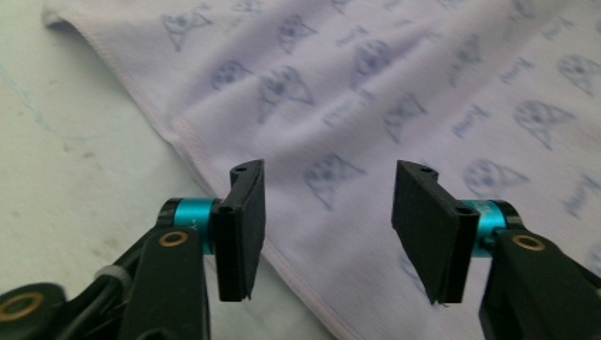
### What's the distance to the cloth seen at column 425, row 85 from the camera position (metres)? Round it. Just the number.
0.18

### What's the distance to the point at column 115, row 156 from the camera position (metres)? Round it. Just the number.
0.16

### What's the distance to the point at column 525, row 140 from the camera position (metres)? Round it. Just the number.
0.16

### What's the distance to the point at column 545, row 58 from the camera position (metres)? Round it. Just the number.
0.19

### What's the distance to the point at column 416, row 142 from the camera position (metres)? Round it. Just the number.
0.16

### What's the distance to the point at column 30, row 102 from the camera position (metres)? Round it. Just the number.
0.18

